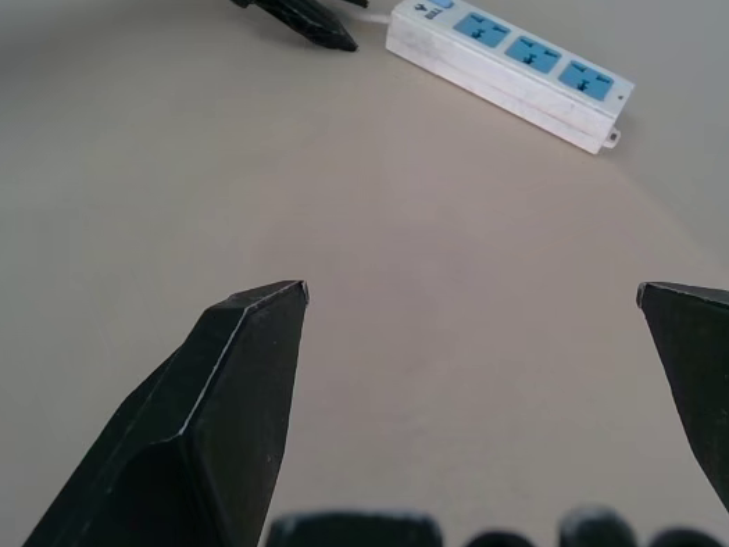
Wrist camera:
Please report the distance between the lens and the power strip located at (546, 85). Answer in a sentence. In camera coordinates, the power strip located at (546, 85) has a depth of 0.36 m.
